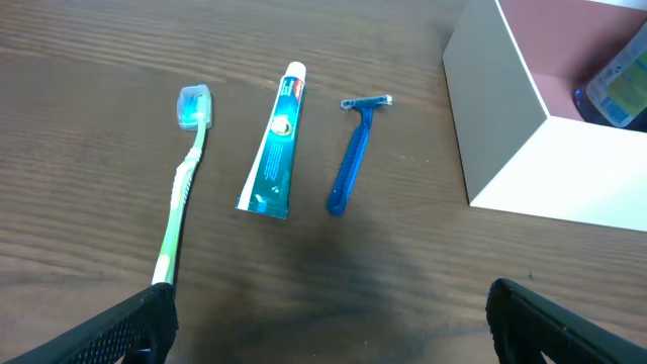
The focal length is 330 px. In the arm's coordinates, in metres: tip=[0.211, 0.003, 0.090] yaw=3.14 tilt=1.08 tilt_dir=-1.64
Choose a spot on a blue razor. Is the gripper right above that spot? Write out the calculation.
Blue razor: pixel (362, 105)
Going straight down, the gripper lands at: (298, 353)
Gap right in the picture ≈ 0.046 m
Gap up in the picture ≈ 0.193 m
Picture right, in the arm's axes = (cos(yaw), sin(yaw)) = (cos(3.14), sin(3.14)) = (-1.000, 0.002)
Picture up, in the arm's axes = (-sin(yaw), cos(yaw)) = (-0.002, -1.000)
Move = gap right × picture right + gap up × picture up = 0.046 × (-1.000, 0.002) + 0.193 × (-0.002, -1.000) = (-0.046, -0.193) m
Goal = tip + move = (0.211, 0.003) + (-0.046, -0.193) = (0.165, -0.190) m
Length of the move = √((-0.046)² + (-0.193)²) = 0.198 m
Lined up (within 0.02 m)? 0.198 ≥ 0.02, so no
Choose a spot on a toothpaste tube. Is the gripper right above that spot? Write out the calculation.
Toothpaste tube: pixel (264, 198)
Going straight down, the gripper lands at: (298, 353)
Gap right in the picture ≈ -0.027 m
Gap up in the picture ≈ 0.091 m
Picture right, in the arm's axes = (cos(yaw), sin(yaw)) = (cos(3.14), sin(3.14)) = (-1.000, 0.002)
Picture up, in the arm's axes = (-sin(yaw), cos(yaw)) = (-0.002, -1.000)
Move = gap right × picture right + gap up × picture up = -0.027 × (-1.000, 0.002) + 0.091 × (-0.002, -1.000) = (0.027, -0.091) m
Goal = tip + move = (0.211, 0.003) + (0.027, -0.091) = (0.238, -0.088) m
Length of the move = √(0.027² + (-0.091)²) = 0.095 m
Lined up (within 0.02 m)? 0.095 ≥ 0.02, so no
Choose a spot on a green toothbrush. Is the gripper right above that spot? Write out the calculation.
Green toothbrush: pixel (194, 101)
Going straight down, the gripper lands at: (298, 353)
Gap right in the picture ≈ -0.091 m
Gap up in the picture ≈ 0.172 m
Picture right, in the arm's axes = (cos(yaw), sin(yaw)) = (cos(3.14), sin(3.14)) = (-1.000, 0.002)
Picture up, in the arm's axes = (-sin(yaw), cos(yaw)) = (-0.002, -1.000)
Move = gap right × picture right + gap up × picture up = -0.091 × (-1.000, 0.002) + 0.172 × (-0.002, -1.000) = (0.091, -0.172) m
Goal = tip + move = (0.211, 0.003) + (0.091, -0.172) = (0.302, -0.169) m
Length of the move = √(0.091² + (-0.172)²) = 0.195 m
Lined up (within 0.02 m)? 0.195 ≥ 0.02, so no
